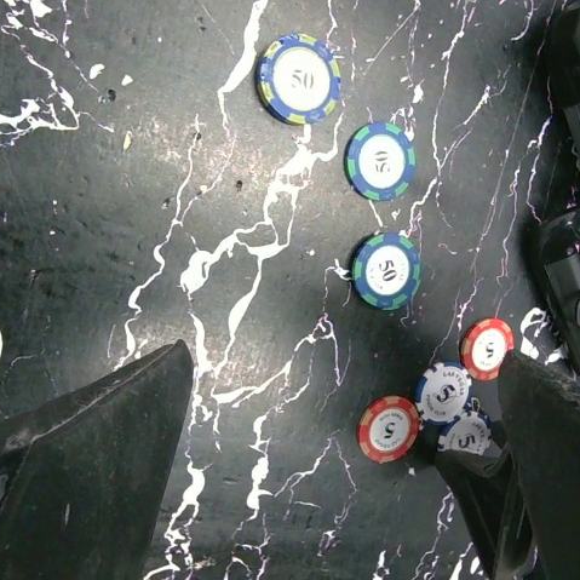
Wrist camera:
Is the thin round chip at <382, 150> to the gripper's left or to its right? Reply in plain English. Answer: Measured against the claw, the thin round chip at <382, 150> lies right.
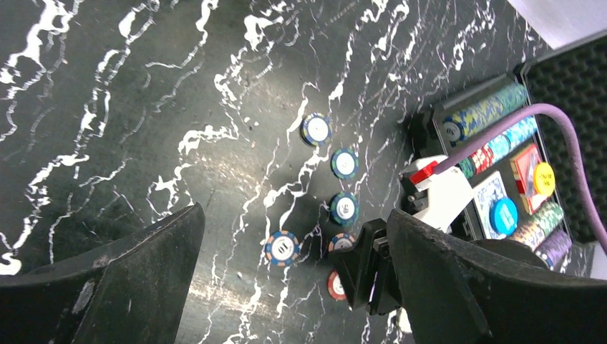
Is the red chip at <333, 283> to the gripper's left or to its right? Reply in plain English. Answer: Measured against the claw, the red chip at <333, 283> lies right.
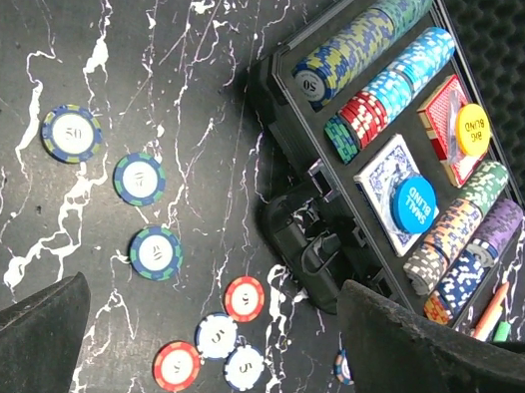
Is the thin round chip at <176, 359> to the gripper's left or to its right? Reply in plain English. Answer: Measured against the claw, the thin round chip at <176, 359> lies left.
